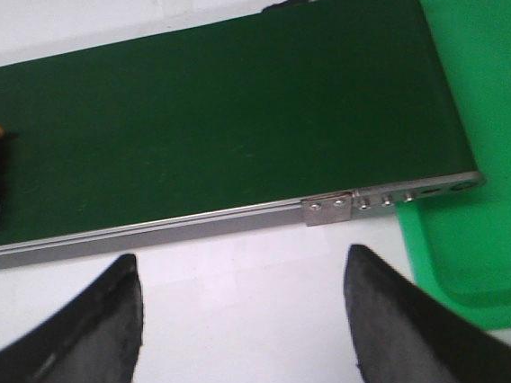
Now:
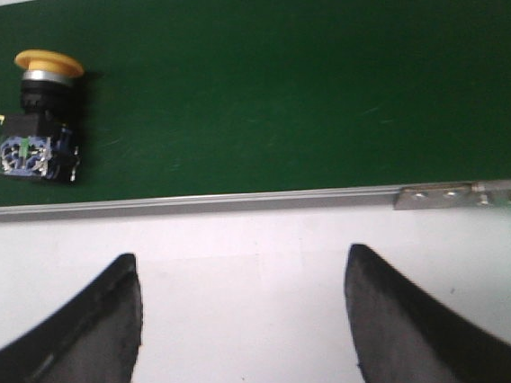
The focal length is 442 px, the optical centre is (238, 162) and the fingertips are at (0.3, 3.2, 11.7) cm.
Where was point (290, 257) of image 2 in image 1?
[225, 277]
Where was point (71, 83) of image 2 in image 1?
out of view
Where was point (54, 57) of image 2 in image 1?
out of view
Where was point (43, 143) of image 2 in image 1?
out of view
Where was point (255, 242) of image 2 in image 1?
[194, 267]
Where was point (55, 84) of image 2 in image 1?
out of view
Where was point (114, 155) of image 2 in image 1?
[30, 202]
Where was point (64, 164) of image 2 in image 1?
out of view
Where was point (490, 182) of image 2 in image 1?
[364, 189]
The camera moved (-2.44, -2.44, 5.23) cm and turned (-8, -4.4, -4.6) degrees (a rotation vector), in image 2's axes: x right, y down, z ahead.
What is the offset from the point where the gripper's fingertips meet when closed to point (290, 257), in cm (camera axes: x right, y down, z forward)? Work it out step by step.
In image 1: (225, 277)
Lens distortion: small
Without the rotation = (225, 277) rotated by (8, 4.4, 4.6) degrees = (252, 213)
Shift in y = 213 - 257 = -44 px
Pixels from centre = 213 - 162 = 51 px
Depth = (focal length * move down - pixels from centre * move ahead) / shift = (442 * (-2.44) - 51 * 5.23) / (-44) = (-1078.48 - 266.73) / (-44) = -1345.21 / (-44) = 30.6 cm
Right of the camera = (x - centre x) * depth / focal length = (290 - 238) * 30.6 / 442 = 3.6 cm
Down from the camera = (y - centre y) * depth / focal length = (257 - 162) * 30.6 / 442 = 6.6 cm
Offset = (right, down, depth) - fingertips = (3.6, 6.6, 30.6) - (0.3, 3.2, 11.7) = (3.3, 3.4, 18.9) cm
Between the fingers? no
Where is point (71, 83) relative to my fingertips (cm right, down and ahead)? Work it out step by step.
In image 1: out of view, so can't triangulate
Estimated depth: about 28.4 cm
Right of the camera: about -10.6 cm
Down from the camera: about -5.0 cm
Offset = (right, down, depth) - fingertips = (-10.6, -5.0, 28.4) - (0.3, 3.2, 11.7) = (-10.9, -8.2, 16.7) cm
Between the fingers? no
